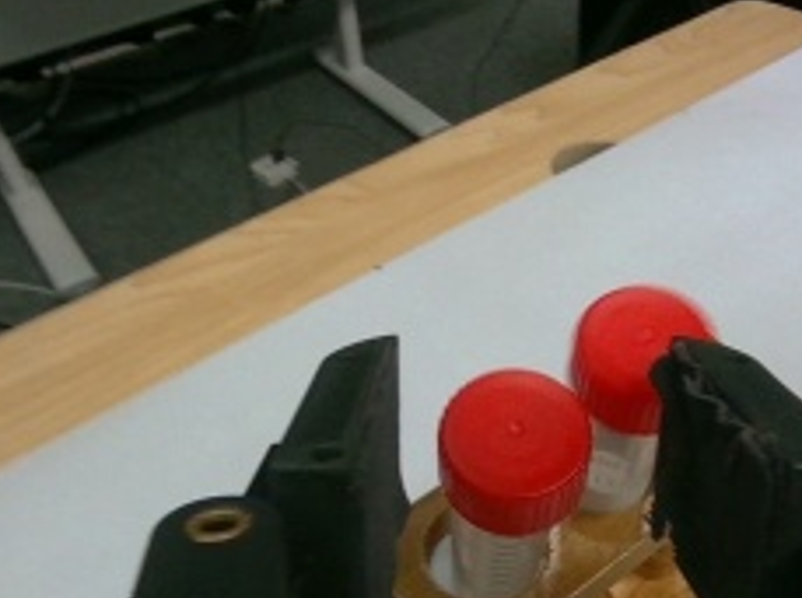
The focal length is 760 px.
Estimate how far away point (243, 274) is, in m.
0.362
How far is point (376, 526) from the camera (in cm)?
8.2
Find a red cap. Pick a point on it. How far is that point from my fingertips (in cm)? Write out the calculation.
Where the fingertips would meet: pixel (526, 425), depth ≈ 11.4 cm
Red cap: pixel (516, 424), depth ≈ 10.1 cm
Forward = object depth - fingertip depth = 10.1 - 11.4 = -1.3 cm
Right of the fingertips ≈ -0.2 cm
Down from the fingertips ≈ -0.1 cm
Distance = sqrt(forward^2 + right^2 + down^2) = sqrt((-1.3)^2 + (-0.2)^2 + (-0.1)^2) = 1.3 cm
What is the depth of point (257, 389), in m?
0.286
